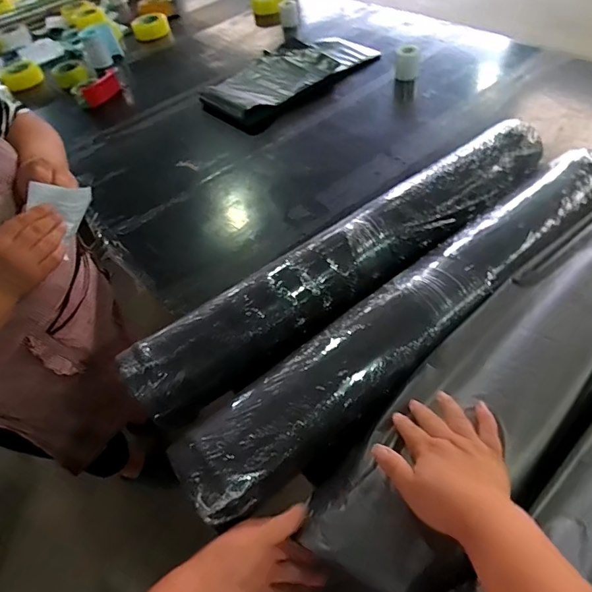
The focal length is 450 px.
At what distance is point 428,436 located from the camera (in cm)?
47.8

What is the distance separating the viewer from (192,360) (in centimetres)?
61.7

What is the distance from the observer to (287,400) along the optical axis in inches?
21.51

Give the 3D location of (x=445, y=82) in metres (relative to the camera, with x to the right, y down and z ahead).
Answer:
(0.426, -0.606, 1.274)

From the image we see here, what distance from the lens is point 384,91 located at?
126.3 cm

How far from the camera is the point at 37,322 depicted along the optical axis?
0.753 m

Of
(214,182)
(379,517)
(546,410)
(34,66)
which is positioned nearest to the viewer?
(379,517)

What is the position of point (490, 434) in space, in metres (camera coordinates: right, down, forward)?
(0.205, 0.147, 0.474)

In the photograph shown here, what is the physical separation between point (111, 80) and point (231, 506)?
54.37 inches

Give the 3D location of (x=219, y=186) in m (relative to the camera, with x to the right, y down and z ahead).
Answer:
(-0.180, -0.256, 1.053)

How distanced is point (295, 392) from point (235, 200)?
58.3 cm

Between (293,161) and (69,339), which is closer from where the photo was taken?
(69,339)

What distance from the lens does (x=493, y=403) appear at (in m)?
0.521

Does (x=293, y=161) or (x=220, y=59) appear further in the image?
(x=220, y=59)

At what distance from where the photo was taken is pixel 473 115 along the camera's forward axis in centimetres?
117.0

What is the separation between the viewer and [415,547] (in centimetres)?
42.2

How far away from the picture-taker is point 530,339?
575mm

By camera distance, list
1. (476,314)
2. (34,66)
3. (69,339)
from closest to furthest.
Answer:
1. (476,314)
2. (69,339)
3. (34,66)

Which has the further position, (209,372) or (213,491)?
(209,372)

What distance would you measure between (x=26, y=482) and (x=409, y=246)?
4.408ft

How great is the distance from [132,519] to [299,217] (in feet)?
3.869

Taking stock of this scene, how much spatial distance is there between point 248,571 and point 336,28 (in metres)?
1.645

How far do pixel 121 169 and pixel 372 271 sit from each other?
0.753 meters
